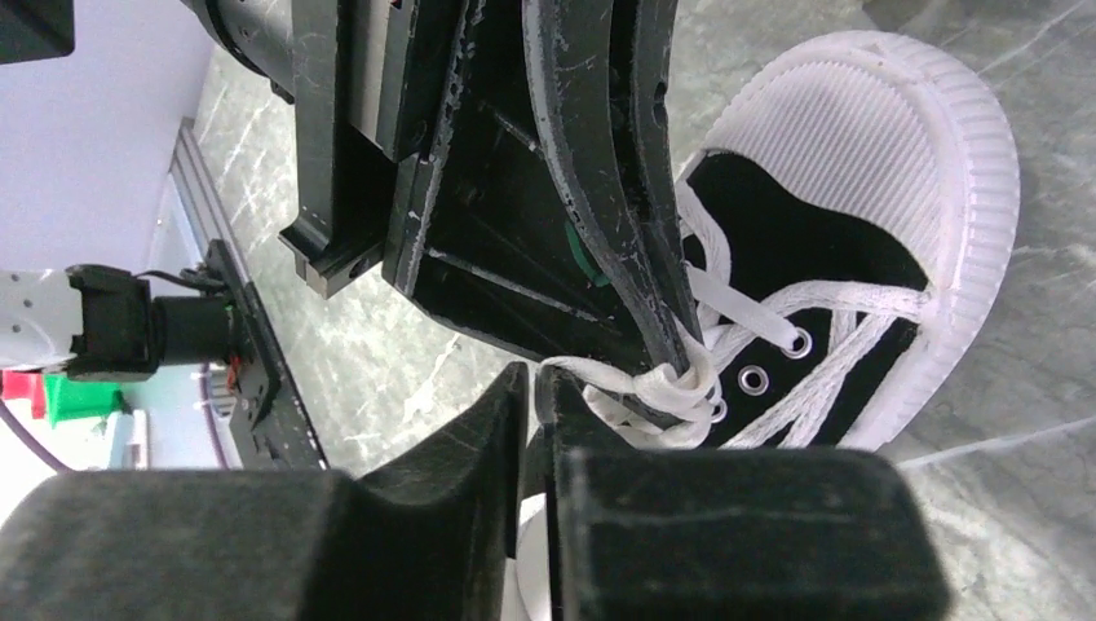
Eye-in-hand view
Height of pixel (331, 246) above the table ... 0.141 meters
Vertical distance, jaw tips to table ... 0.094 meters
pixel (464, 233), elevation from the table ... 0.119 meters
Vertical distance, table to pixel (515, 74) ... 0.130 meters
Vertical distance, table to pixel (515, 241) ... 0.109 meters
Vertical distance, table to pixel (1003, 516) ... 0.000 meters
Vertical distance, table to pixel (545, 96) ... 0.138 meters
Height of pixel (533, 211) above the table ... 0.113 meters
